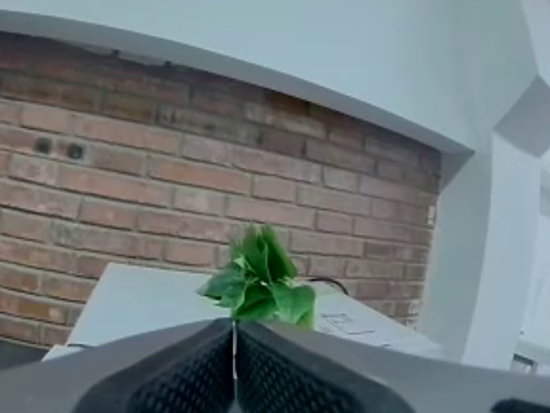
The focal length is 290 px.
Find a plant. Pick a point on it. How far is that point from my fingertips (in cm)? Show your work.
Where the fingertips would meet: pixel (253, 313), depth ~ 11.0 cm
Plant: pixel (262, 278), depth ~ 34.4 cm
Forward = object depth - fingertip depth = 34.4 - 11.0 = 23.4 cm
Right of the fingertips ~ 2.7 cm
Down from the fingertips ~ 6.7 cm
Total distance = sqrt(forward**2 + right**2 + down**2) = sqrt(23.4**2 + 2.7**2 + 6.7**2) = 24.5 cm
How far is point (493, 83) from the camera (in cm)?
69.5
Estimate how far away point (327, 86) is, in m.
0.579
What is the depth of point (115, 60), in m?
0.589
